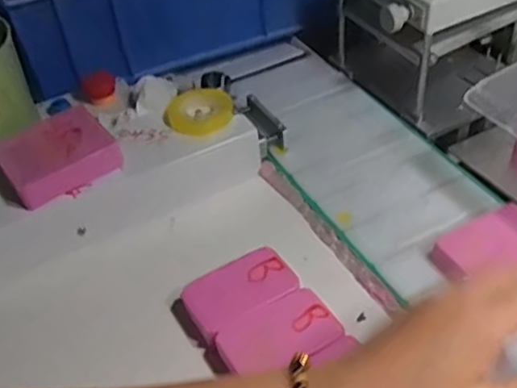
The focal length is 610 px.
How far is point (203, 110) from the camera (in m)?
0.482
